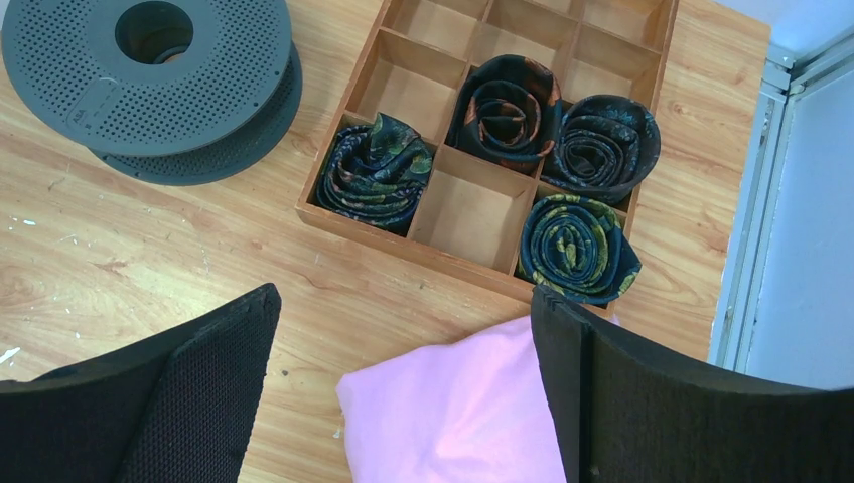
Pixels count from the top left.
Tell me the name of whichever is farther from the gripper's fingertips, the grey spool near (x=185, y=116) or the pink cloth near (x=449, y=417).
the grey spool
Assuming the gripper stays put, which way should the wooden compartment tray near (x=597, y=39) be moved to align with it? Answer left or right.
left
Judging by the image, which way, down or up, should the grey spool near (x=185, y=116) go to reach the wooden compartment tray near (x=597, y=39)?
up
Would the gripper's fingertips pass the wooden compartment tray near (x=597, y=39) on a forward move of 520 millimeters?
yes
